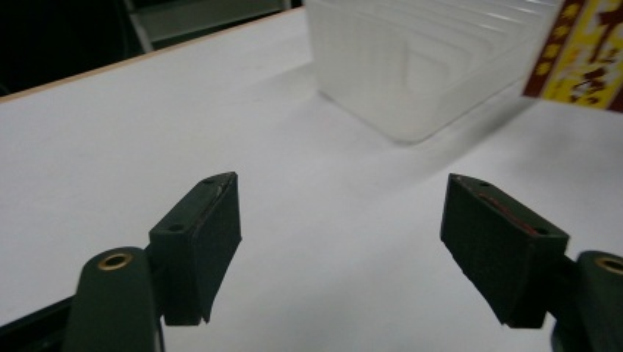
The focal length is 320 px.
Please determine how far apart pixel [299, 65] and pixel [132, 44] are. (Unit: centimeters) 156.6 cm
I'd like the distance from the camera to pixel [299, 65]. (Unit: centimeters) 36.7 cm
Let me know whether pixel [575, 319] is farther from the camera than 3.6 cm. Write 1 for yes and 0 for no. 1
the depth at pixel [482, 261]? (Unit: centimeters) 8.4 cm
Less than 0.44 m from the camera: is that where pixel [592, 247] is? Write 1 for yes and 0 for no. 1
